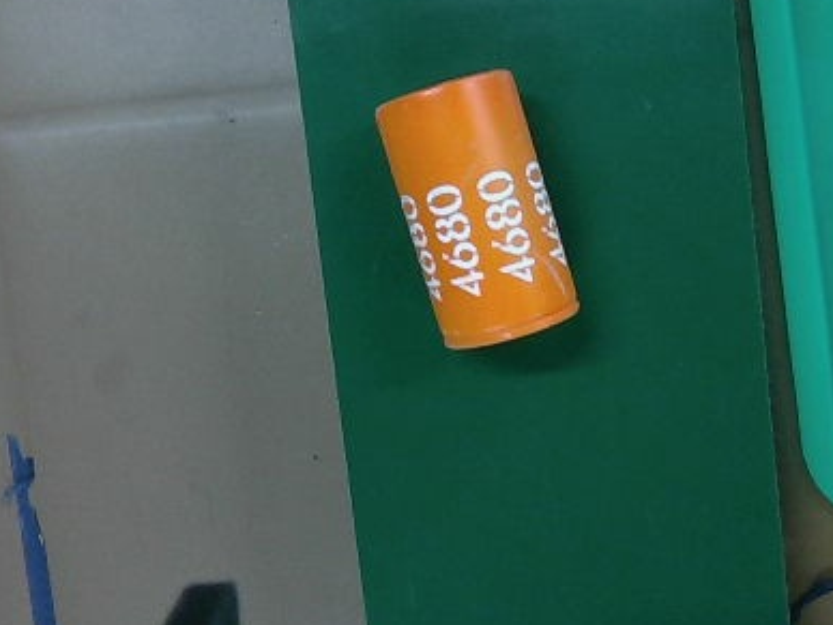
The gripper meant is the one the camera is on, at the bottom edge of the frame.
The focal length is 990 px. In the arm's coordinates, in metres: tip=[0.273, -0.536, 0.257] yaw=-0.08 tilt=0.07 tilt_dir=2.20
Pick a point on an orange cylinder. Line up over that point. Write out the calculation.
Orange cylinder: pixel (456, 136)
Going straight down, the gripper lands at: (525, 390)
Offset right in the image ≈ -0.021 m
Offset up in the image ≈ 0.085 m
Image right, in the arm's axes = (cos(yaw), sin(yaw)) = (cos(-0.08), sin(-0.08)) = (0.997, -0.080)
Image up, in the arm's axes = (-sin(yaw), cos(yaw)) = (0.080, 0.997)
Move = offset right × image right + offset up × image up = -0.021 × (0.997, -0.080) + 0.085 × (0.080, 0.997) = (-0.014, 0.086) m
Target = tip + move = (0.273, -0.536) + (-0.014, 0.086) = (0.259, -0.450) m
Distance to move = √((-0.014)² + 0.086²) = 0.087 m
Lined up before the move (within 0.02 m)? 0.087 ≥ 0.02, so no
